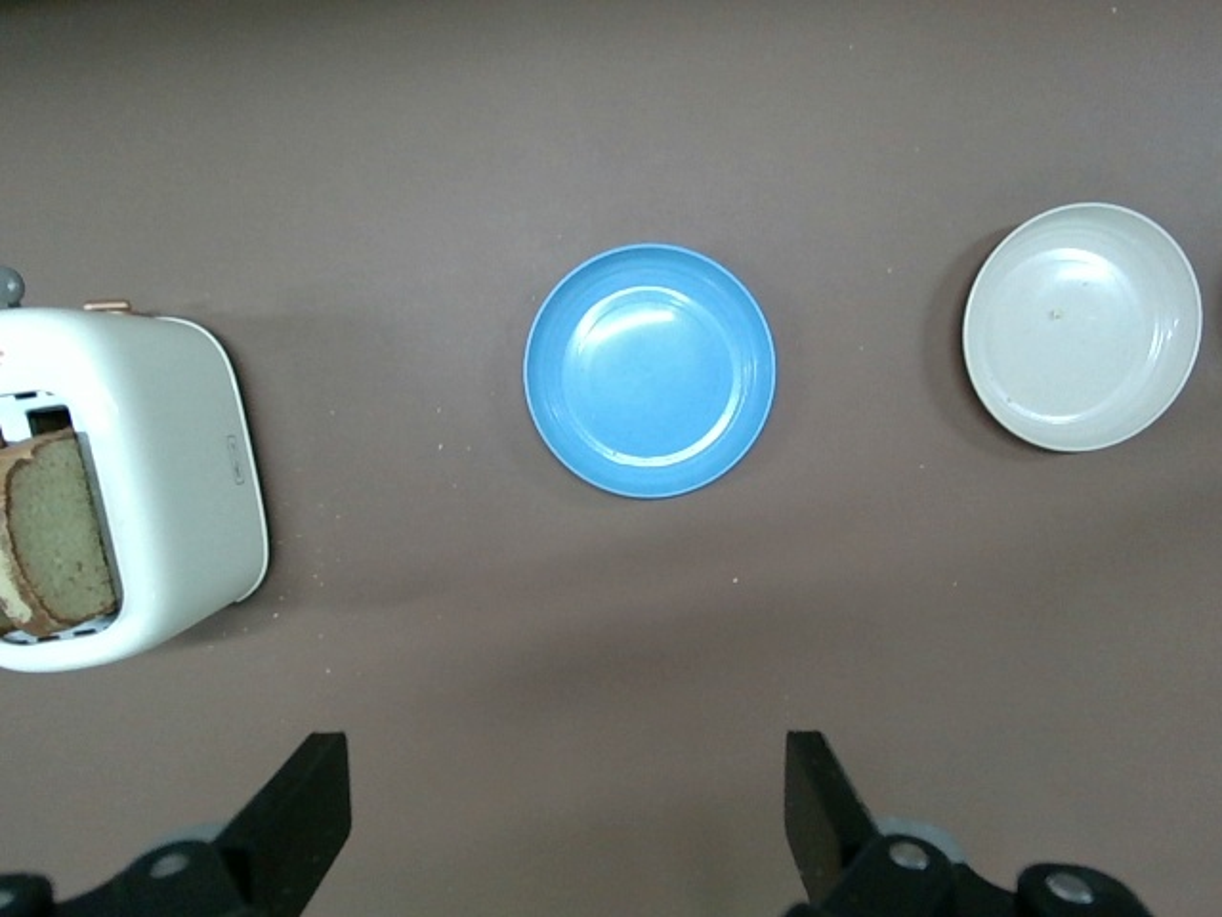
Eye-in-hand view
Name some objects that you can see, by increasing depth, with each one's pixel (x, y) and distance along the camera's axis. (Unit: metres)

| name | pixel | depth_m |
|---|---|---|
| bread slice | [56, 574] | 0.405 |
| white toaster | [153, 405] | 0.469 |
| blue plate | [650, 369] | 0.599 |
| white plate | [1083, 327] | 0.607 |

